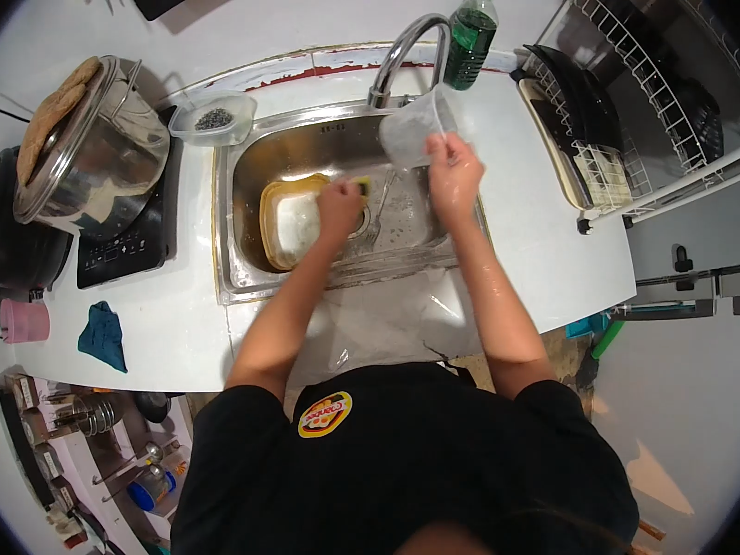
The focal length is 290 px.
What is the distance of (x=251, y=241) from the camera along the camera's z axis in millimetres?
525

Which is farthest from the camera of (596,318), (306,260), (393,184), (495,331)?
(596,318)

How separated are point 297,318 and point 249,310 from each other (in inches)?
5.05

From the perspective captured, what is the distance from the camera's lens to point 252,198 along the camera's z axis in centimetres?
52.9

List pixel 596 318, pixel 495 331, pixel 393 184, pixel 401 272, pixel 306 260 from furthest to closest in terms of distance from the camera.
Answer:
pixel 596 318 > pixel 393 184 > pixel 401 272 > pixel 306 260 > pixel 495 331

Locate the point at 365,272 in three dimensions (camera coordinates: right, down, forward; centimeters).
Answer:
(-0.7, -0.9, 44.9)

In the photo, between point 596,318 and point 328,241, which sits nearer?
point 328,241

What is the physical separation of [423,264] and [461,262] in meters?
0.118

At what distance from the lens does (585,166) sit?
41.4 cm

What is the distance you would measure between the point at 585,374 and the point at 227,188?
1.884m

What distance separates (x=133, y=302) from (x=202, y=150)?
0.336 m

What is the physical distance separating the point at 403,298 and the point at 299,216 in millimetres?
325

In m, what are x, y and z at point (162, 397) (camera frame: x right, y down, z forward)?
(-1.010, 0.596, 1.024)

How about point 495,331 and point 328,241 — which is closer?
point 495,331

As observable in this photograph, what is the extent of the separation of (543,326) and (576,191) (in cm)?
28.6

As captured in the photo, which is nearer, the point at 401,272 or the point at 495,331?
the point at 495,331

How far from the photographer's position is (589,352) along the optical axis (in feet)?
4.247

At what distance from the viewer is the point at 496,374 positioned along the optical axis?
33.3 centimetres

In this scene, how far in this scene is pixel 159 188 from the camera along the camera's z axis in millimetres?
374

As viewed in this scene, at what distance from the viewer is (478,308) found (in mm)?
327

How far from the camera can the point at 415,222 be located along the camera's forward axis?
2.103ft

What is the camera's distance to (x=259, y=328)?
333 millimetres

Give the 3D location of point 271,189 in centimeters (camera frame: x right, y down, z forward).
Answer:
(-21.1, -18.8, 56.3)
